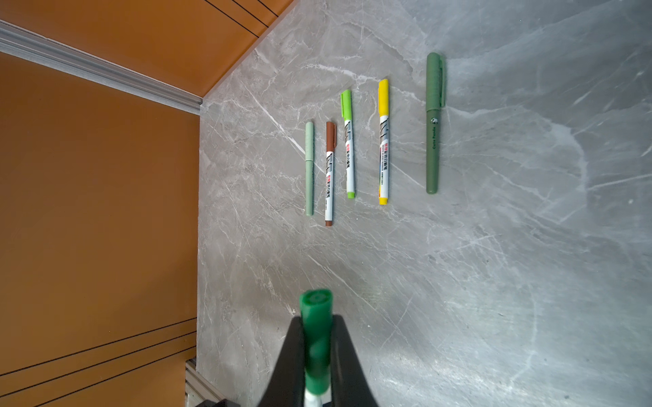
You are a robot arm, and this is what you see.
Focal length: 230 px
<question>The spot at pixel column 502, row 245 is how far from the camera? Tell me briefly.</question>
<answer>Roughly 7.9 inches from the viewpoint.</answer>
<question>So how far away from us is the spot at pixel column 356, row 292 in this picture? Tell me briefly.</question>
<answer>The spot at pixel column 356, row 292 sits about 11.6 inches away.</answer>
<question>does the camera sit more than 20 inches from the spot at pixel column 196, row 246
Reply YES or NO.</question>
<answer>YES</answer>
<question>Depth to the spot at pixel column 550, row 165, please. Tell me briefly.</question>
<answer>It's roughly 7.2 inches from the lens.</answer>
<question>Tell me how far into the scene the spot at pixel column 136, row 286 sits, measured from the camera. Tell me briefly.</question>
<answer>Roughly 23.0 inches from the viewpoint.</answer>
